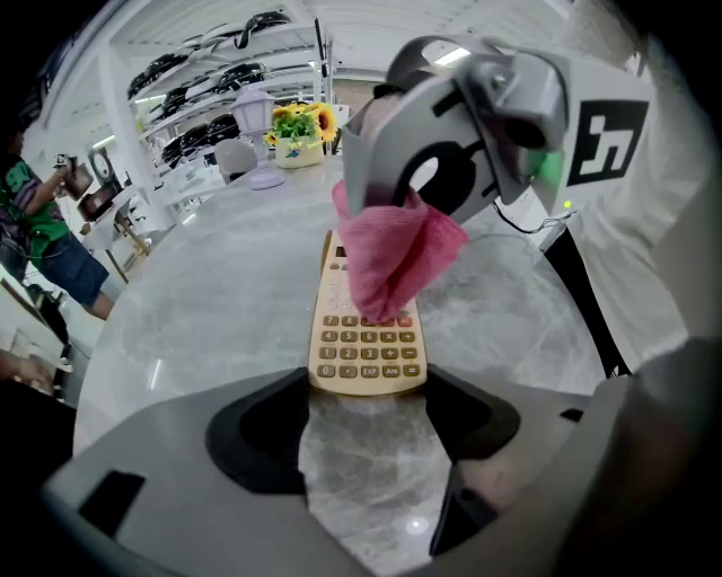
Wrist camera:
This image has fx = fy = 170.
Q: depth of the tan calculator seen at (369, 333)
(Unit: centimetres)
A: 10.7
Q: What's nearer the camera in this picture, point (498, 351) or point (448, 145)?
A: point (448, 145)
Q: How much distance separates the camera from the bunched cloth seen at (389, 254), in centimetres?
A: 9.8
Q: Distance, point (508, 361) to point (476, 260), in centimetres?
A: 12.3
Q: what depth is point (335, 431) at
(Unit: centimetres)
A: 8.4
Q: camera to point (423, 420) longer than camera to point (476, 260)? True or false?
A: False
